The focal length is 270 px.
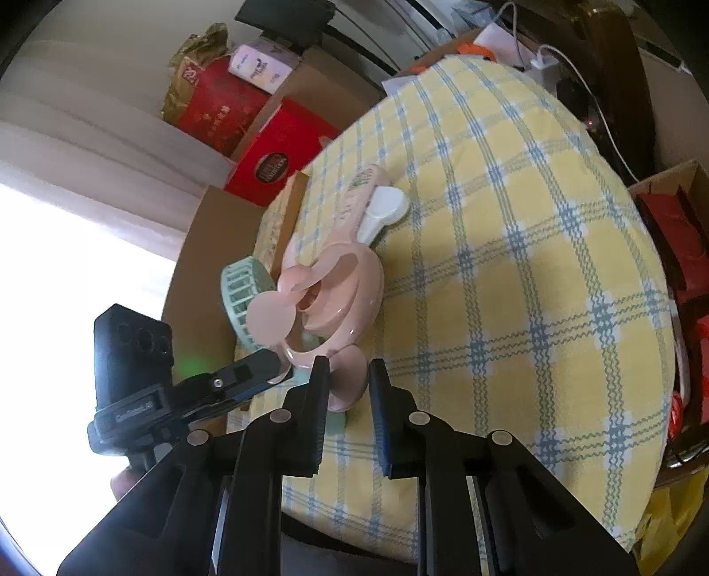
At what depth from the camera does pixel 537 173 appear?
0.119 metres

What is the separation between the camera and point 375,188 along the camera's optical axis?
8.09 inches

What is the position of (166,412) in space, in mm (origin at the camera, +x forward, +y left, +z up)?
(110, 95, -63)

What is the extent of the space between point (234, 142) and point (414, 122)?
2.074 ft

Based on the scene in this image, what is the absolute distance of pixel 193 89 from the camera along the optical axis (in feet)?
1.557

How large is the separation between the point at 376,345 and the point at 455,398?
0.068 meters

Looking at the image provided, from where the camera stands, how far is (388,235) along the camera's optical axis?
204mm

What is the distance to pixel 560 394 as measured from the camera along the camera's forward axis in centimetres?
8.7

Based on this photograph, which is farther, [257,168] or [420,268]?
[257,168]

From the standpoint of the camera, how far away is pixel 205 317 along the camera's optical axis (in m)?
0.326

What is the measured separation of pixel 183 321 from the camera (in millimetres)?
303

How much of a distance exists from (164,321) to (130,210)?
14.48 inches

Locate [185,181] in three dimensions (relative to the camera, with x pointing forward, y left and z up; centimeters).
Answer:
(58.4, 43.3, 29.7)

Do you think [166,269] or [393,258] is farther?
[166,269]

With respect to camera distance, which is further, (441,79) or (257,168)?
(257,168)

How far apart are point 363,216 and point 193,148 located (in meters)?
0.713

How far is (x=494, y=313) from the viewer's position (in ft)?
0.411

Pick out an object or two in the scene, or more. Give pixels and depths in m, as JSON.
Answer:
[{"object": "pink eared fan", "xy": [337, 284], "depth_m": 0.153}, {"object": "white-and-pink handle", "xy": [381, 213], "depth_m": 0.191}, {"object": "green fan", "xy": [239, 288], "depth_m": 0.187}]
